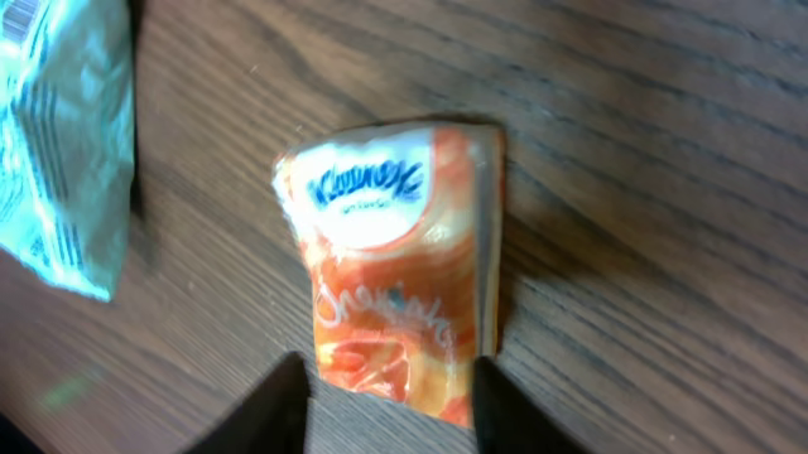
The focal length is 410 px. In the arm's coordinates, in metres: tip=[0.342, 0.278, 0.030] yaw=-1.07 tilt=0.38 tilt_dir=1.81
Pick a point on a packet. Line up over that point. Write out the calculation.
Packet: pixel (388, 189)
Spot straight below the gripper: (411, 355)
Offset right in the image ≈ -0.004 m
Offset up in the image ≈ 0.042 m
Image right, in the arm's axes = (cos(yaw), sin(yaw)) = (cos(-1.07), sin(-1.07)) = (0.480, -0.877)
Image up, in the arm's axes = (-sin(yaw), cos(yaw)) = (0.877, 0.480)
Move = offset right × image right + offset up × image up = -0.004 × (0.480, -0.877) + 0.042 × (0.877, 0.480) = (0.035, 0.024) m
Target = tip + move = (0.342, 0.278) + (0.035, 0.024) = (0.377, 0.302) m
Length of the move = √(0.035² + 0.024²) = 0.042 m
Lined up before the move (within 0.02 m)? 0.042 ≥ 0.02, so no
